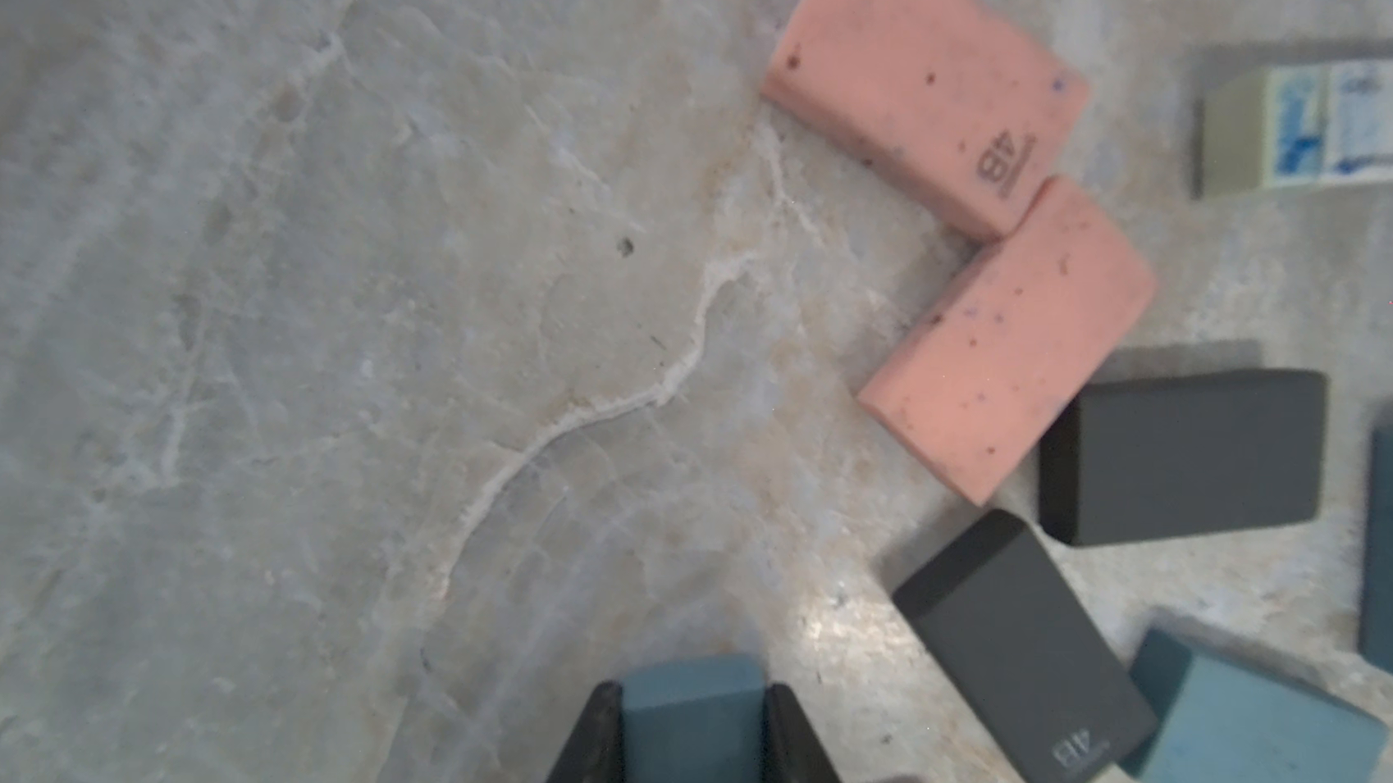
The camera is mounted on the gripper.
Claim one: the pink eraser at (982, 375) sits left of the teal eraser at (1261, 748). Claim two: the pink eraser at (982, 375) sits right of the teal eraser at (1261, 748). Which claim is true, the first claim or the second claim? The first claim.
From the camera's viewpoint, would 'go right of the teal eraser at (1261, 748)' be a good hint for finding the pink eraser at (982, 375)? No.
